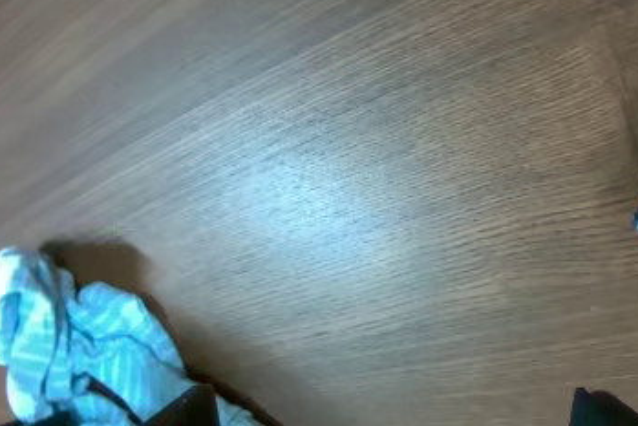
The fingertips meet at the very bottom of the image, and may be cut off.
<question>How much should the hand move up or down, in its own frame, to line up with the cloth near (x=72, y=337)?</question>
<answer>down by 171 millimetres</answer>
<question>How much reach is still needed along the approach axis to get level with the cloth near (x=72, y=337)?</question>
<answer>238 millimetres</answer>
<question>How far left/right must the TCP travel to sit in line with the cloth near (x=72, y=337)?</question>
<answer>left by 221 millimetres</answer>
